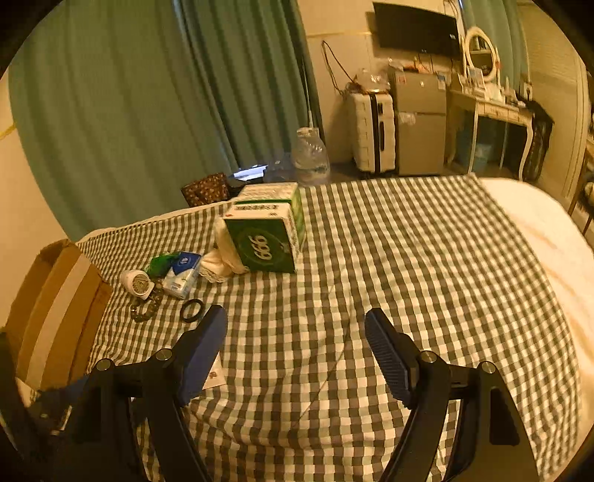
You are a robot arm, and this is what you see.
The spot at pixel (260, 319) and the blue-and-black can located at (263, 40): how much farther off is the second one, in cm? Not in this picture
